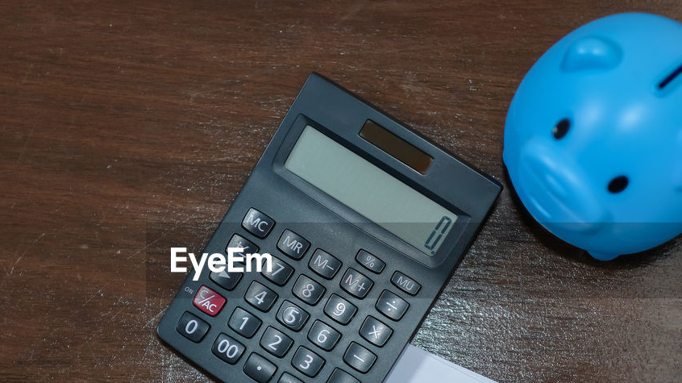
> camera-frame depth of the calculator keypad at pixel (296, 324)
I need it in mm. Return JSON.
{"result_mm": 458}
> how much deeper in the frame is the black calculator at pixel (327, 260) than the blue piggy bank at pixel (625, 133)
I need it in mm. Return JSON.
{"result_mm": 72}
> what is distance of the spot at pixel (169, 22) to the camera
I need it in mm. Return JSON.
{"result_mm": 484}
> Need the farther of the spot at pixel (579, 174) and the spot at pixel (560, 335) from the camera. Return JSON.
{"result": "spot at pixel (560, 335)"}
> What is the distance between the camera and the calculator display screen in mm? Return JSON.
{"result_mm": 461}
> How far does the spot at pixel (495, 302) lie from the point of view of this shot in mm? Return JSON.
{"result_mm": 464}
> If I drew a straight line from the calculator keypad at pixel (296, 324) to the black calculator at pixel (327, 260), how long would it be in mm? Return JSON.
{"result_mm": 33}
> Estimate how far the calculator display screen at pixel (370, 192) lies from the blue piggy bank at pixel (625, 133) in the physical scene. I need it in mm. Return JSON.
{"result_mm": 122}
